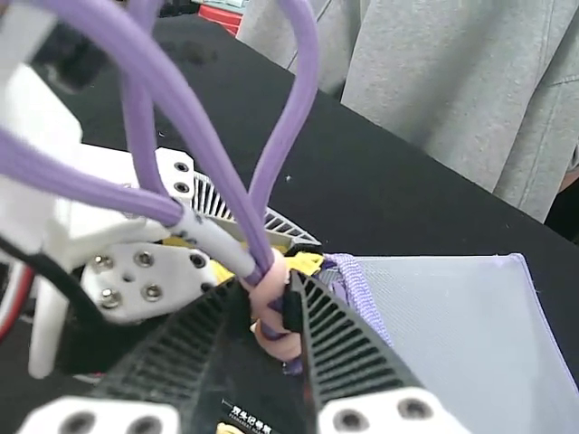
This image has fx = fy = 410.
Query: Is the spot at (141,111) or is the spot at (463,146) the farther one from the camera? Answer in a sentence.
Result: Seen from the camera, of the spot at (141,111) and the spot at (463,146) the further one is the spot at (463,146).
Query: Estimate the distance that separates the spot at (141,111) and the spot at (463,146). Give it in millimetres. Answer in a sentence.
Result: Measured point to point, the spot at (141,111) and the spot at (463,146) are 656 millimeters apart.
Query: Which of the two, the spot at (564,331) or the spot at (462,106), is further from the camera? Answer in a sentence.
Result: Comparing the spot at (462,106) and the spot at (564,331), the more distant object is the spot at (462,106).
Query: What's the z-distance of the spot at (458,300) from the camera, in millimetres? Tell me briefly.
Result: The spot at (458,300) is at a depth of 310 millimeters.
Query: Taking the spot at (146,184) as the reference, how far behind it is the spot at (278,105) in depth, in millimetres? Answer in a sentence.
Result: The extra depth of the spot at (278,105) over the spot at (146,184) is 361 millimeters.
